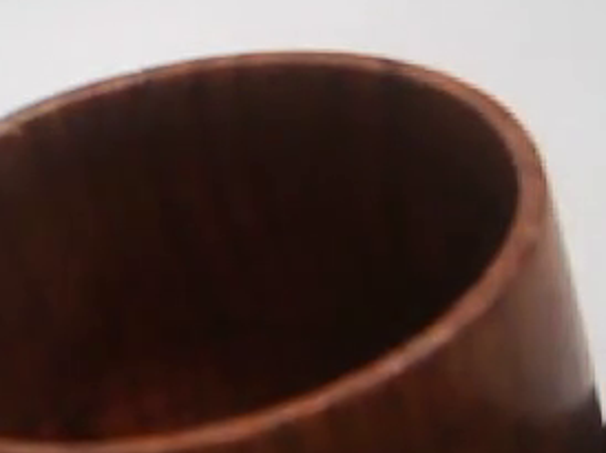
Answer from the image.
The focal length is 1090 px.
Camera-to-pixel 523,246 range? Use cm. Digits only.
=> 8.6
does the camera sit more than 4.3 centimeters from pixel 295,438
=> yes
which one closer to camera, pixel 580,146 or pixel 529,367?
=> pixel 529,367
From the viewpoint of this shot, is pixel 299,255 under 20 centimeters away?
=> yes
What distance is there between pixel 523,246 and pixel 582,255? Use cm. Digits only.
=> 22.4
How long would a straight line from pixel 299,255 to pixel 580,146 be? Use cm. Digits only.
=> 22.5
Could you check if pixel 582,255 is closer to the camera than 56 centimeters?
=> yes
If you stretched a string from pixel 164,146 straight to pixel 529,367, how long would it be? Use cm. Digits only.
=> 5.7
